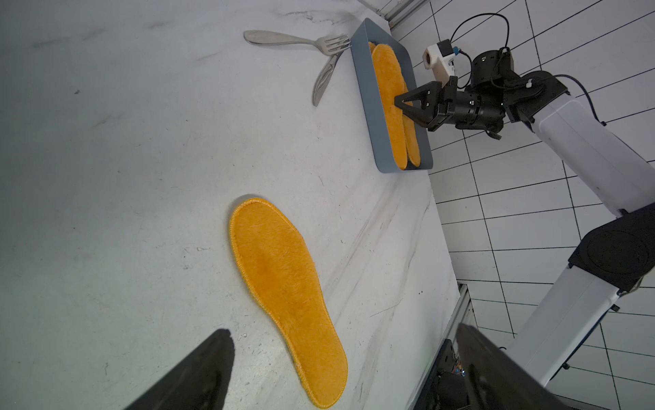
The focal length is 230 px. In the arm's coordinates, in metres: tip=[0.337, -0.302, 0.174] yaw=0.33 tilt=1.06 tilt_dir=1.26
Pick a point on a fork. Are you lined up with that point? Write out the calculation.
Fork: pixel (333, 44)
Going straight down, the gripper lands at: (206, 308)
Error right in the image ≈ 0.131 m
Error up in the image ≈ 0.378 m
Image right, in the arm's axes = (cos(yaw), sin(yaw)) = (cos(0.33), sin(0.33)) = (0.946, 0.324)
Image up, in the arm's axes = (-sin(yaw), cos(yaw)) = (-0.324, 0.946)
Move = error right × image right + error up × image up = 0.131 × (0.946, 0.324) + 0.378 × (-0.324, 0.946) = (0.001, 0.400) m
Goal = tip + move = (0.337, -0.302) + (0.001, 0.400) = (0.338, 0.098) m
Length of the move = √(0.001² + 0.400²) = 0.400 m
Lined up (within 0.02 m)? 0.400 ≥ 0.02, so no
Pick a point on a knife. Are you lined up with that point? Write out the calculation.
Knife: pixel (326, 73)
Going straight down, the gripper lands at: (206, 308)
Error right in the image ≈ 0.120 m
Error up in the image ≈ 0.317 m
Image right, in the arm's axes = (cos(yaw), sin(yaw)) = (cos(0.33), sin(0.33)) = (0.946, 0.324)
Image up, in the arm's axes = (-sin(yaw), cos(yaw)) = (-0.324, 0.946)
Move = error right × image right + error up × image up = 0.120 × (0.946, 0.324) + 0.317 × (-0.324, 0.946) = (0.011, 0.339) m
Goal = tip + move = (0.337, -0.302) + (0.011, 0.339) = (0.348, 0.037) m
Length of the move = √(0.011² + 0.339²) = 0.339 m
Lined up (within 0.02 m)? 0.339 ≥ 0.02, so no
